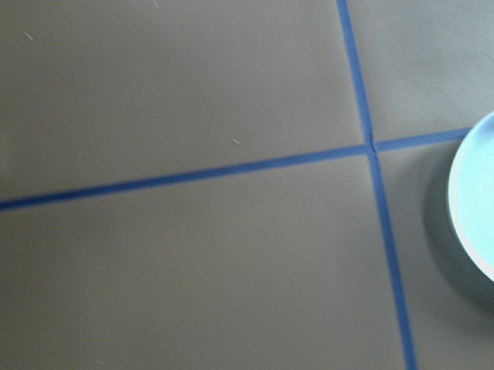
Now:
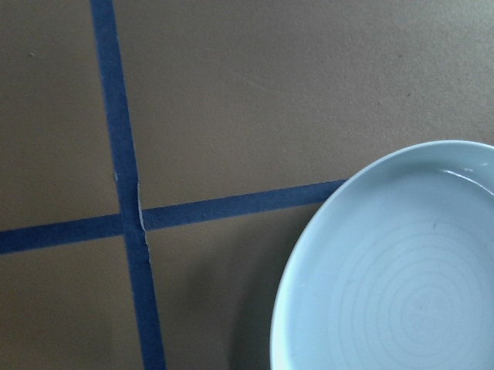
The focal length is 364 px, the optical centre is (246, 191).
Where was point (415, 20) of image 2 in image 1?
out of view
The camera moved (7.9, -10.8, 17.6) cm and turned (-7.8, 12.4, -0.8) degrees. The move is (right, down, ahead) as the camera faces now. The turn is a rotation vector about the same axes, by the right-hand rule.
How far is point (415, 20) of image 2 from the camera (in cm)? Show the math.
In image 1: out of view, so can't triangulate
Estimated depth ~ 21.5 cm
